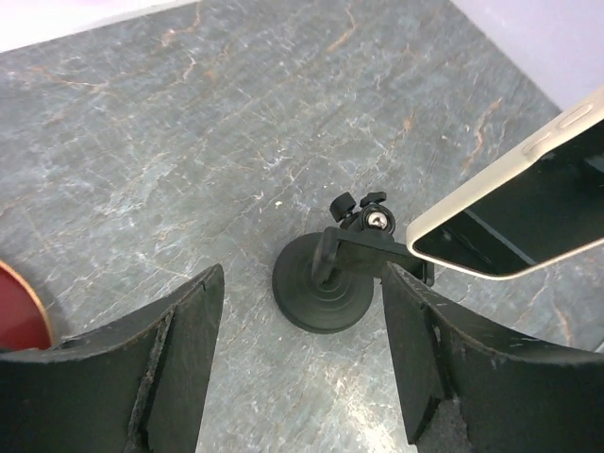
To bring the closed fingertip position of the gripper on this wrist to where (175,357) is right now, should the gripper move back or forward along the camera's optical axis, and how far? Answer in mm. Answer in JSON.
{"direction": "back", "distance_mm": 56}

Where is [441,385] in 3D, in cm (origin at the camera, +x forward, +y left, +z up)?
(8.4, -3.1, -3.6)

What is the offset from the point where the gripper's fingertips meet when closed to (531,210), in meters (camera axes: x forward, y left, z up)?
(0.007, -0.097, 0.026)

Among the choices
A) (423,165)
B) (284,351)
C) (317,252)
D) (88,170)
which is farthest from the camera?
(423,165)

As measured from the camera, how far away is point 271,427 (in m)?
0.347

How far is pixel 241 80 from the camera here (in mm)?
507

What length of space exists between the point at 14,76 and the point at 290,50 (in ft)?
1.165

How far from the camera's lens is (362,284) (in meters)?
0.407

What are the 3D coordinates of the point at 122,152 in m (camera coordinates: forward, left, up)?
(0.433, 0.218, 0.089)

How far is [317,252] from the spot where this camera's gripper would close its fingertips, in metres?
0.082

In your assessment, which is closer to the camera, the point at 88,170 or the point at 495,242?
the point at 495,242

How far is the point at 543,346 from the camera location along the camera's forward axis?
7.1cm

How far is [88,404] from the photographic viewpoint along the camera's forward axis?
0.058m

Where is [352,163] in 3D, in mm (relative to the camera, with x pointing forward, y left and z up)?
(483, -59, 84)

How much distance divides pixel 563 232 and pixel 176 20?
1.850 ft

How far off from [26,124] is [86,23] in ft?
0.580

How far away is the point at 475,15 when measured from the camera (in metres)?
0.664

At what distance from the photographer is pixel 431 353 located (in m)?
0.090

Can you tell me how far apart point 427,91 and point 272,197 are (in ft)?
1.009

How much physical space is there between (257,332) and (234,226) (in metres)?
0.120

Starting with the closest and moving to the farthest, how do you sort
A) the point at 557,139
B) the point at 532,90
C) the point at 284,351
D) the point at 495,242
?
1. the point at 557,139
2. the point at 495,242
3. the point at 284,351
4. the point at 532,90

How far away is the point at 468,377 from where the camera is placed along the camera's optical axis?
7.0cm

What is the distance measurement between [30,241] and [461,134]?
556mm

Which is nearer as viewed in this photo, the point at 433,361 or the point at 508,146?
the point at 433,361

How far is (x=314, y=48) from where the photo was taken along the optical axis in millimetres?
556

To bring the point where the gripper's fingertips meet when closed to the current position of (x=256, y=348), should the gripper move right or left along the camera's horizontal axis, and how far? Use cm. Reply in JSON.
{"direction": "left", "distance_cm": 5.0}

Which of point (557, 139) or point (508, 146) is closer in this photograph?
point (557, 139)
